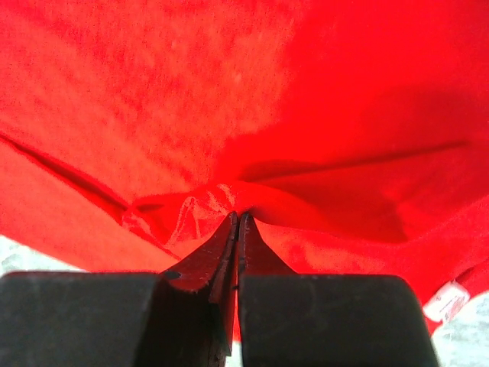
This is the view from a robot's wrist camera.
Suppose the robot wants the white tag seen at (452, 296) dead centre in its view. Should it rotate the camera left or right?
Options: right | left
right
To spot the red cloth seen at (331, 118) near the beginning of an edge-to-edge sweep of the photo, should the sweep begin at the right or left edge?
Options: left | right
right
